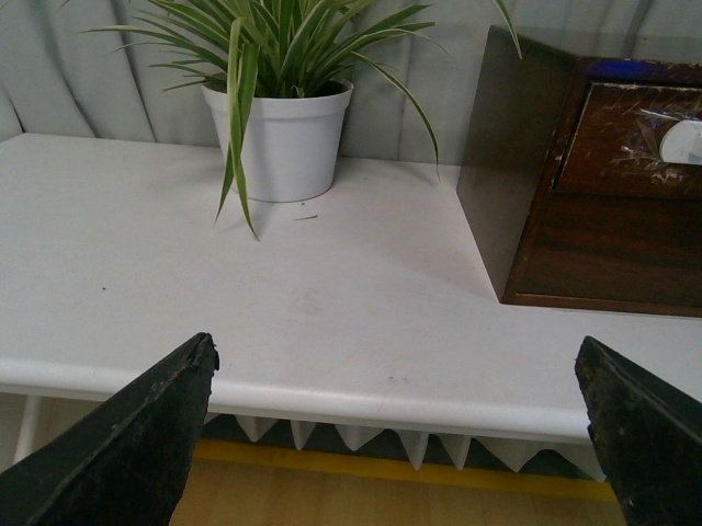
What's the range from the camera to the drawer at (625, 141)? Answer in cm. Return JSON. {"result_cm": 31.4}
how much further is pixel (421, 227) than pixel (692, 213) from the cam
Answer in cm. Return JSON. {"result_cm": 19.1}
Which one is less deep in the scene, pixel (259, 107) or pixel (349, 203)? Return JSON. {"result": "pixel (259, 107)"}
